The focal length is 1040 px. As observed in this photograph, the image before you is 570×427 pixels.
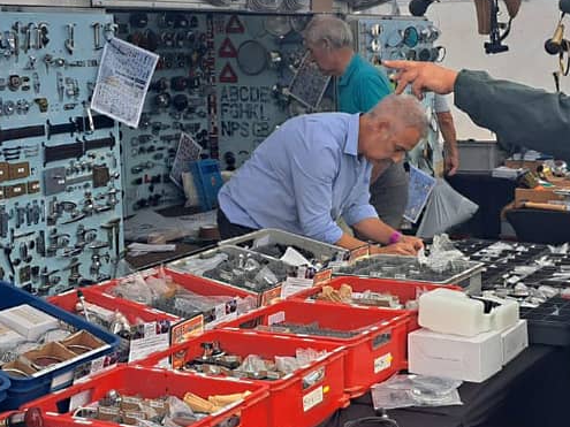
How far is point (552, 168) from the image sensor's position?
7519 millimetres

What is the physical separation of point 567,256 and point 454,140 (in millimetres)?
3252

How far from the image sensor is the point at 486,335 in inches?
123

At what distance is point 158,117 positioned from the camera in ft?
24.6

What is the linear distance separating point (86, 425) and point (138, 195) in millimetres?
5160

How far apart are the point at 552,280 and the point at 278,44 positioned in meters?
3.84

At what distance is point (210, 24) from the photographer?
7713 mm

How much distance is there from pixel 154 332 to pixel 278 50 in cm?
483

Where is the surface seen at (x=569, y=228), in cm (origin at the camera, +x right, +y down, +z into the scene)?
(174, 9, 642)

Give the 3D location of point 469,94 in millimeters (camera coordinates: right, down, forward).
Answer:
(530, -342, 3000)

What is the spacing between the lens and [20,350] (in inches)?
117

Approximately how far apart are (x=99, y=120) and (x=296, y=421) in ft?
9.90

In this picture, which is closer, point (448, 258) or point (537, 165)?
point (448, 258)

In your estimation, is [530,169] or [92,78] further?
[530,169]

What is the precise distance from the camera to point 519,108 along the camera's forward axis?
2.92 meters

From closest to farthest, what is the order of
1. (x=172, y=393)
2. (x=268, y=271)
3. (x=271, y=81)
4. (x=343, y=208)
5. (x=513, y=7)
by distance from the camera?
(x=172, y=393) < (x=268, y=271) < (x=343, y=208) < (x=271, y=81) < (x=513, y=7)

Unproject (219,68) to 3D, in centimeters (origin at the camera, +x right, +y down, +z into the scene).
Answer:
(-49, -109, 776)

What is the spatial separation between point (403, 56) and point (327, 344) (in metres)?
5.37

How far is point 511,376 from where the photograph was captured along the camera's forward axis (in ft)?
10.4

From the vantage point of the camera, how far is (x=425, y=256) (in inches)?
170

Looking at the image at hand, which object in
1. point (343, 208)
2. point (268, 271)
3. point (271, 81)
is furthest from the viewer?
point (271, 81)

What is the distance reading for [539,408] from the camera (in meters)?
3.40

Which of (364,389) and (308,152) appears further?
(308,152)
